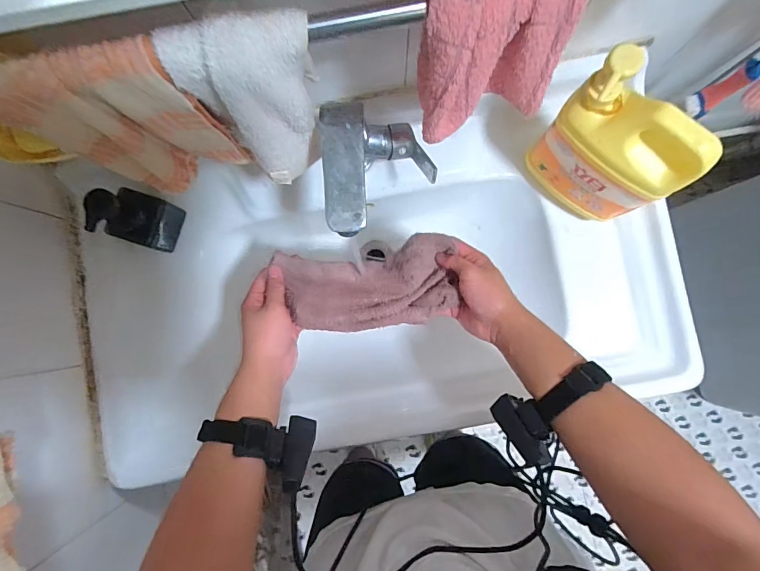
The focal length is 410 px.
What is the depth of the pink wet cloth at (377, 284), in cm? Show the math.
Edge pixels: (285, 297), (451, 274)
True span ≈ 20.4 cm
Span in the image = √((451 - 285)² + (297 - 274)²) = 168 px
Depth = focal length × true span / span in the image = 410 × 20.4 / 168 = 49.8 cm
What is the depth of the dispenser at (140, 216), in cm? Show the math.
Edge pixels: (82, 202), (181, 229)
True span ≈ 13.6 cm
Span in the image = √((181 - 82)² + (229 - 202)²) = 103 px
Depth = focal length × true span / span in the image = 410 × 13.6 / 103 = 54.1 cm
